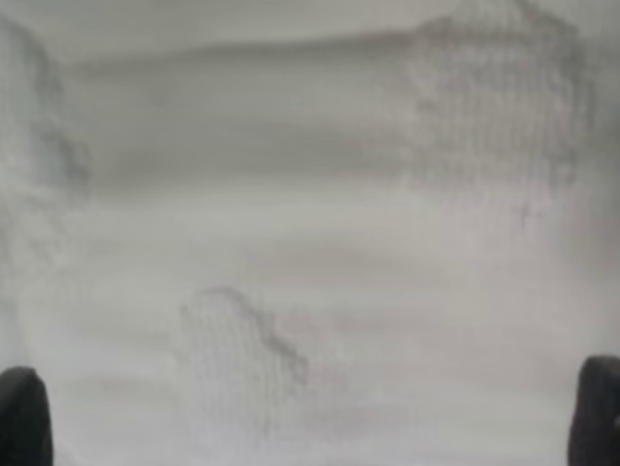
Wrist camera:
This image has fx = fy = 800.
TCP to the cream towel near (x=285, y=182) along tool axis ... 2.7 centimetres
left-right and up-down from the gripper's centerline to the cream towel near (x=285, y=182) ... left by 0.2 centimetres; up by 2.4 centimetres
